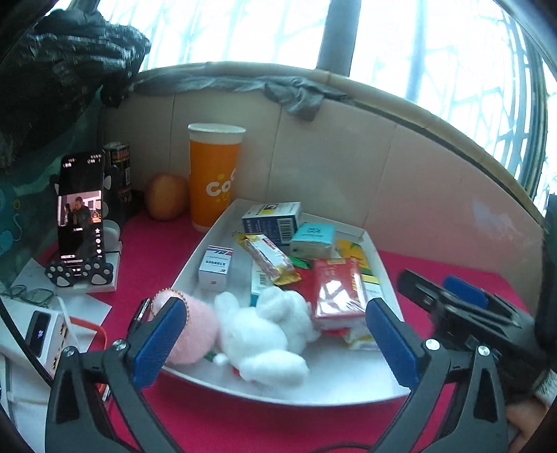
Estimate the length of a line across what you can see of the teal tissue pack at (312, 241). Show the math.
Actual span ≈ 5.3 cm
Edges: (290, 241), (334, 241)
Apparent span = 334 - 290 = 44 px
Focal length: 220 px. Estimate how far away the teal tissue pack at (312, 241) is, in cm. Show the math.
Depth = focal length · actual span / apparent span = 220 · 5.3 / 44 = 26.5 cm
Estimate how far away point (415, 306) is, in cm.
28.1
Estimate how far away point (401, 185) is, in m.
0.34
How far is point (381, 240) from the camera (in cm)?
40.1
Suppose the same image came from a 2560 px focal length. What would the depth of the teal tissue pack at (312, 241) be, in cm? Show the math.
Depth = focal length · actual span / apparent span = 2560 · 5.3 / 44 = 308.4 cm
